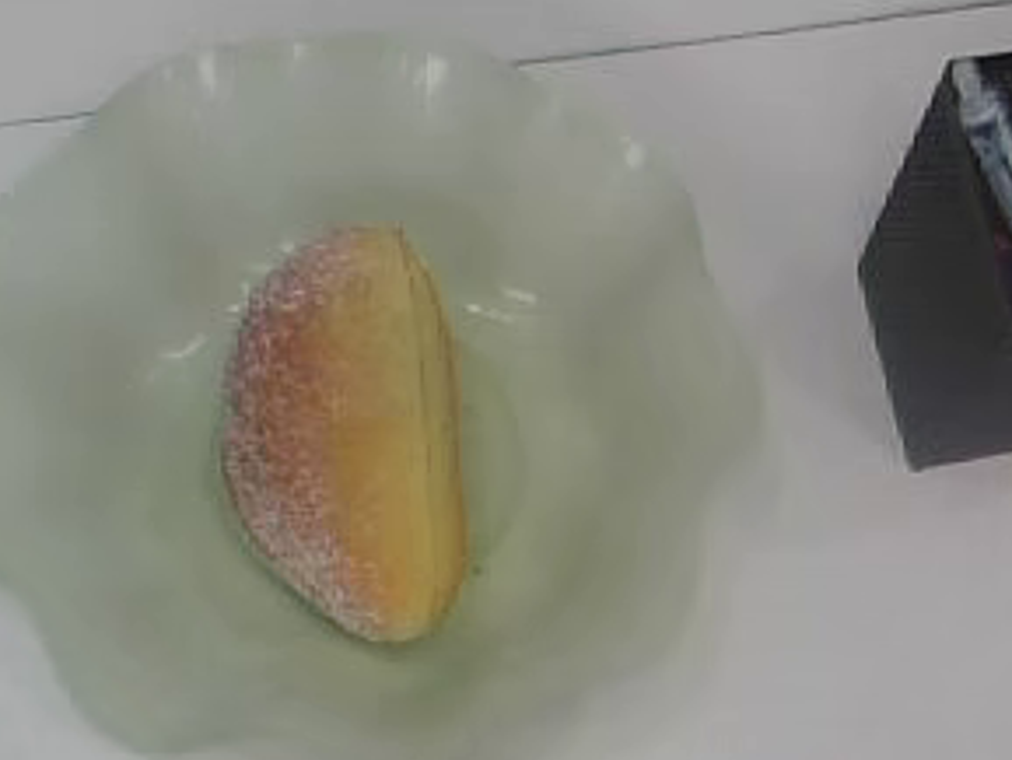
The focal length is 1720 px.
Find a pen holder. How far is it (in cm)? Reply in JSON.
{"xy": [992, 365], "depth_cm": 45.4}
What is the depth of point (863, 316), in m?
0.543
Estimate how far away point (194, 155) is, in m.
0.492
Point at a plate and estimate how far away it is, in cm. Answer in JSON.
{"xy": [106, 278], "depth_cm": 49.0}
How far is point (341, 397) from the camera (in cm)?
45.1
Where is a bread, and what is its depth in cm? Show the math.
Pixel: (337, 450)
Opposite edges: (328, 236), (351, 632)
Size in pixels = √((351 - 328)² + (632 - 236)²) = 397 px
True size ≈ 10.9 cm
Depth = focal length · true size / size in pixels = 1720 · 10.9 / 397 = 47.2 cm
